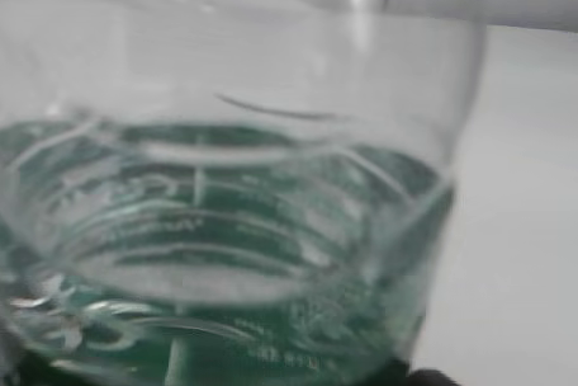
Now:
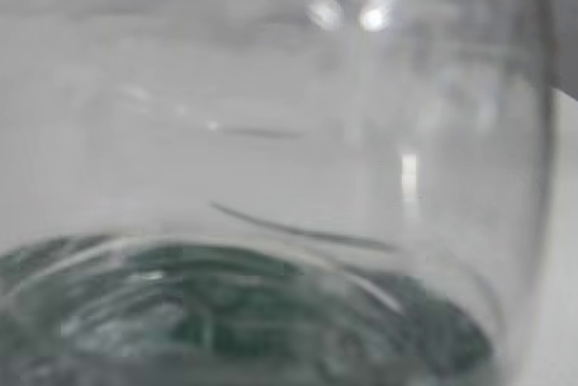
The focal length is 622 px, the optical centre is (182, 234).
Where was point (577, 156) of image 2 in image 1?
out of view
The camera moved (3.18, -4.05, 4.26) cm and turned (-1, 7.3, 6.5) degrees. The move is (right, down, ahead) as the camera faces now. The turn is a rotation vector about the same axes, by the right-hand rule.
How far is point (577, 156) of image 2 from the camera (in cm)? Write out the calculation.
Same point in image 1: out of view, so can't triangulate
Depth ≈ 36.2 cm
